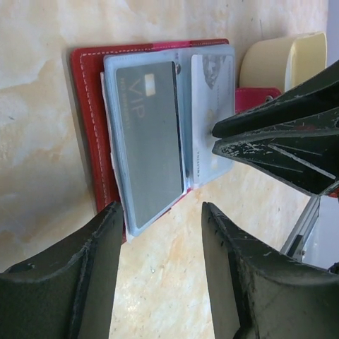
[request] How far left/right must the TCP travel to sit in line with the card holder located at (x=86, y=120)? In inches, please. Answer in JSON. Count right as positive.
[reply] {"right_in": -1.3}
[request] How far should the end effector advance along its axis to be level with the card holder located at (x=86, y=120)? In inches, please. Answer in JSON.
[reply] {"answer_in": 1.0}
